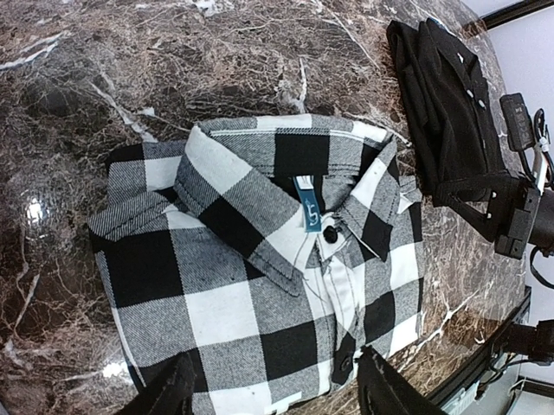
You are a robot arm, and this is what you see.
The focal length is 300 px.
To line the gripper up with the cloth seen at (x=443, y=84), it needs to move 20 cm to the right.
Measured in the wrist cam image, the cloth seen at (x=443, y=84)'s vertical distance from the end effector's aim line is 10 cm up.
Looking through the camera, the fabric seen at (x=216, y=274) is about 16 cm away.
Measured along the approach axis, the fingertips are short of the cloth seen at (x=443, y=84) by 26 cm.
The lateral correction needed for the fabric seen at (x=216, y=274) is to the left.
